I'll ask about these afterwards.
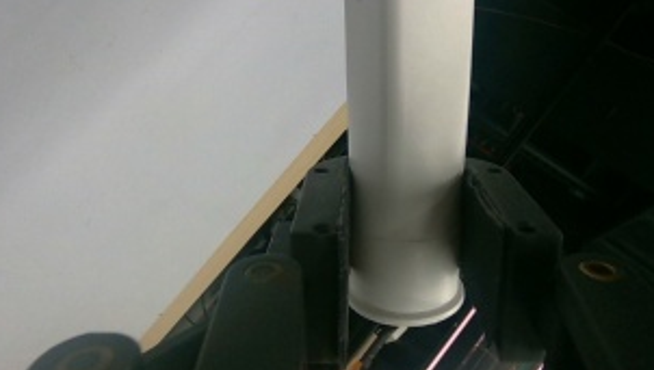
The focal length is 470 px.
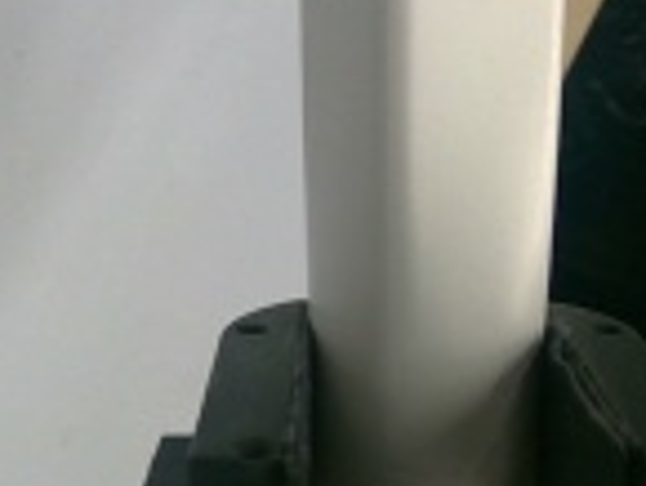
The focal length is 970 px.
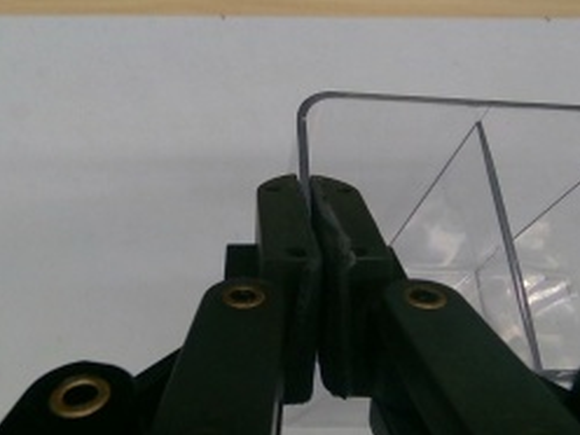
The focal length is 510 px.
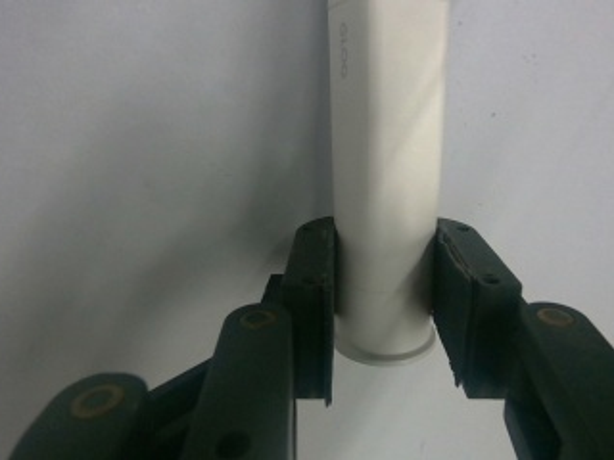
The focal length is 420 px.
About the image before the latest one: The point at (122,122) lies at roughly twenty-five centimetres from the camera.
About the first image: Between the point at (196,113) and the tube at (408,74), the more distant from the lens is the point at (196,113).
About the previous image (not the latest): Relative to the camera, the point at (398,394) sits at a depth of seven centimetres.
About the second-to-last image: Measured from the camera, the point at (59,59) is twenty-six centimetres away.
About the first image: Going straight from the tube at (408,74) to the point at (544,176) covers one hundred seventy-three centimetres.
